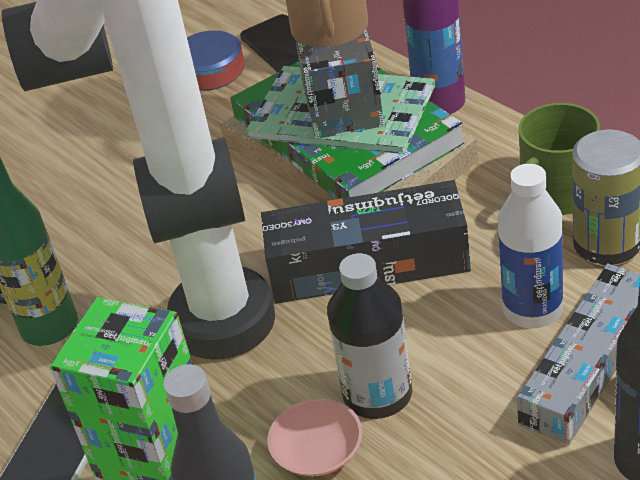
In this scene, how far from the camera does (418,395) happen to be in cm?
117.6

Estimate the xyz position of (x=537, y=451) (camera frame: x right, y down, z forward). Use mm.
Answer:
(186, 180, 1113)

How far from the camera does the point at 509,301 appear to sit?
1.210 metres

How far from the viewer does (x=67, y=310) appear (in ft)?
4.208

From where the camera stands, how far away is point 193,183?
3.669 feet

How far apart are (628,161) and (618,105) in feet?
4.351

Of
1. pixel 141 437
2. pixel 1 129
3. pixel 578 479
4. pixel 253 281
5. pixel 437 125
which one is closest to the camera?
pixel 141 437

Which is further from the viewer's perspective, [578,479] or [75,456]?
[75,456]

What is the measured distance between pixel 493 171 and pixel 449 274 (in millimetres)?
163

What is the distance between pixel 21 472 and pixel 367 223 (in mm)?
396

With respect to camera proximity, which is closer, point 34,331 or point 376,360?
point 376,360

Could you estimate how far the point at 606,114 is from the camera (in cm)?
245.5

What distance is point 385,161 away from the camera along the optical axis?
1.333 meters

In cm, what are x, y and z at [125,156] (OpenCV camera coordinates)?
(-22.4, -9.6, 149.9)

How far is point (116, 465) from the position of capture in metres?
1.033

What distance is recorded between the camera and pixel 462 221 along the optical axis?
49.04 inches

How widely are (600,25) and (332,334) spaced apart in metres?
1.734
